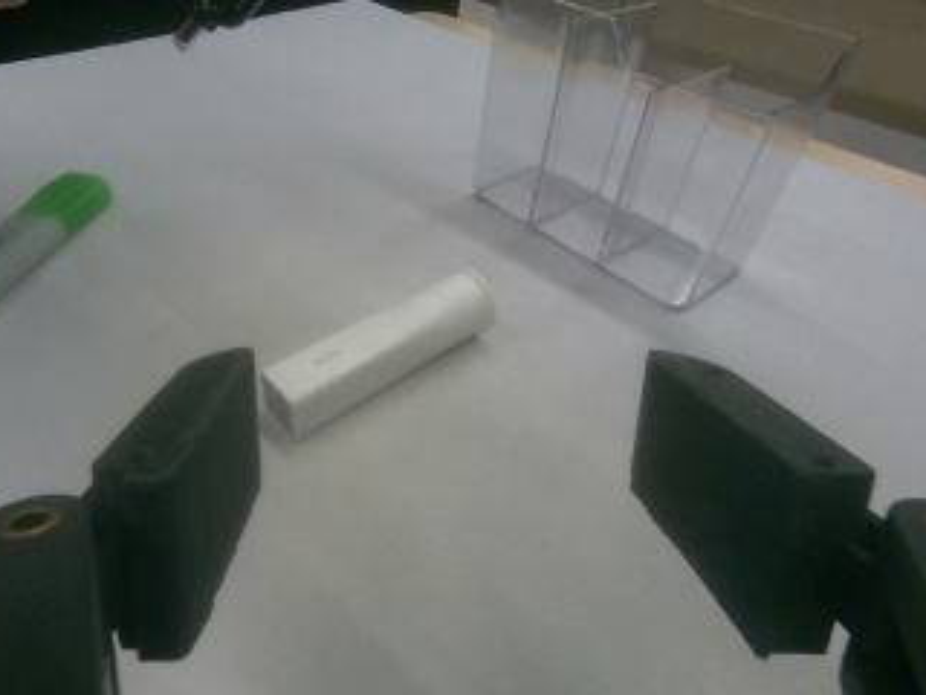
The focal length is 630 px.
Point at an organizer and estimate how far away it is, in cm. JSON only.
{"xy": [658, 99], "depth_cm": 23.2}
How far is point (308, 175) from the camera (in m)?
0.342
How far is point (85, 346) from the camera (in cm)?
23.5
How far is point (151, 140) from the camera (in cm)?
36.2
